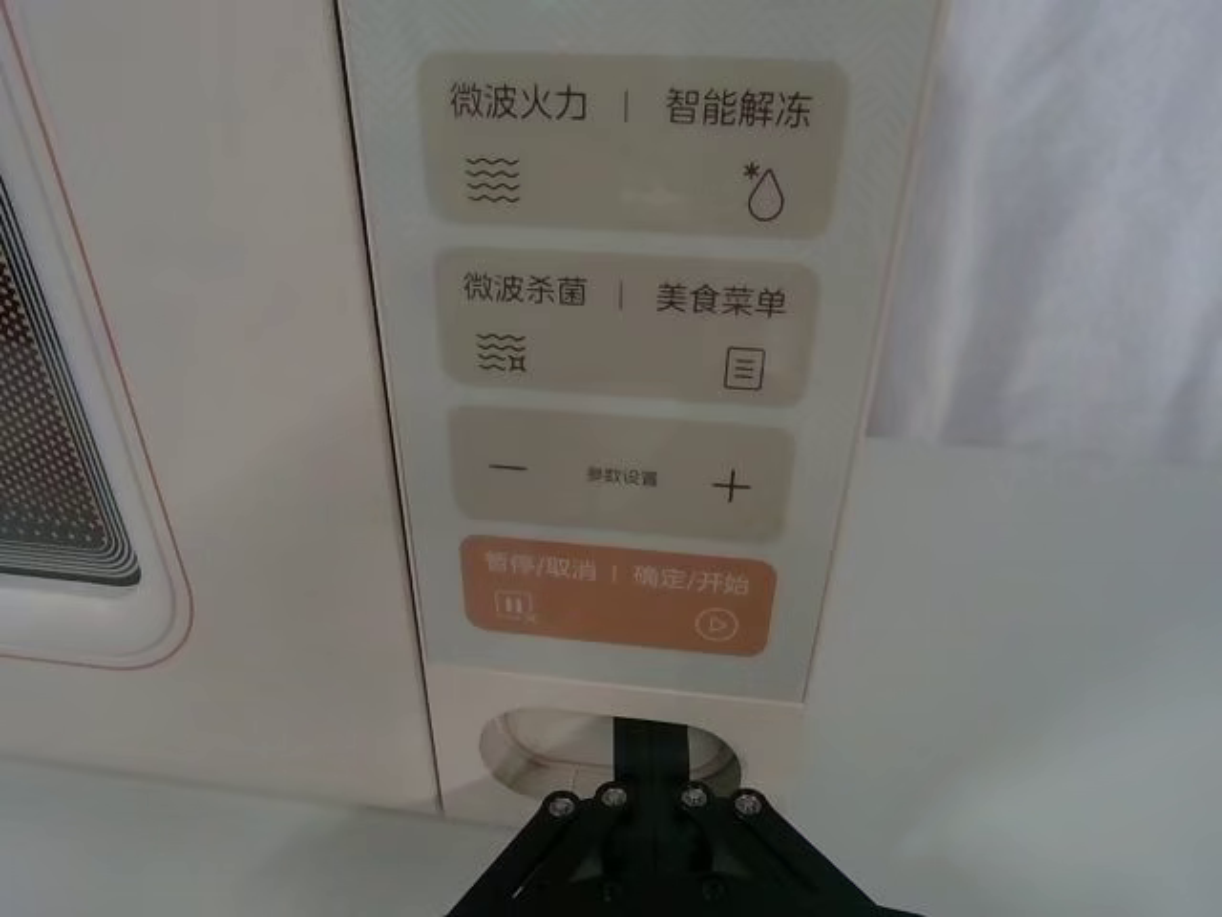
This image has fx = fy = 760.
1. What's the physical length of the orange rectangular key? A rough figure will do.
~59 millimetres
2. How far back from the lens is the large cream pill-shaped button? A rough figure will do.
~171 millimetres
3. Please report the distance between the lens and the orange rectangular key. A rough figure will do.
~143 millimetres
